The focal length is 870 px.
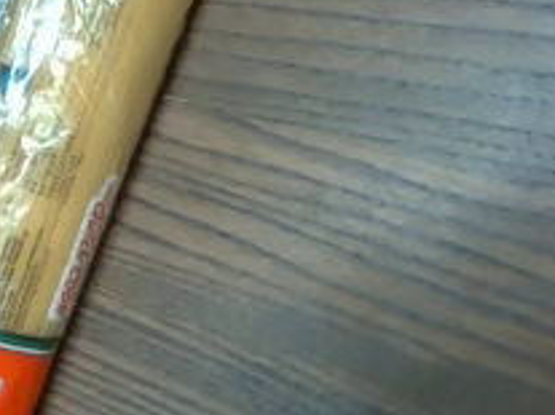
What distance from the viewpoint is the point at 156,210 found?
0.932ft

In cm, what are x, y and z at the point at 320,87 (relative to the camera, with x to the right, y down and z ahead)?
(1.2, -3.7, 27.2)

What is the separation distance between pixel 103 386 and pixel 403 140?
4.95 inches

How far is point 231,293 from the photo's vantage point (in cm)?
27.9

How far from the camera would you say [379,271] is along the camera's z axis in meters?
0.268

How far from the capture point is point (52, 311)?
0.272 metres

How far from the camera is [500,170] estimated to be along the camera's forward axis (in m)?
0.260

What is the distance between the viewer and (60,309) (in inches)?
10.81

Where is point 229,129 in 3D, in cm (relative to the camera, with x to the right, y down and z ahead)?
(-1.6, -2.5, 27.8)

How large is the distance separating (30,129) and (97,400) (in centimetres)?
9.6

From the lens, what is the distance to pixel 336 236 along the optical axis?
0.888 feet

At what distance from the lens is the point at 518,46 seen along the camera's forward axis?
0.258 metres

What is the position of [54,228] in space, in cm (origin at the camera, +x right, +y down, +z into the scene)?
(-6.9, 0.7, 26.3)

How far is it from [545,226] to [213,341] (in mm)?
103

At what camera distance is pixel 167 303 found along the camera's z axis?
0.284 meters

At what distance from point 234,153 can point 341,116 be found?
0.035 m

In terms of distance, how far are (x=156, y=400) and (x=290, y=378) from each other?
0.148 feet
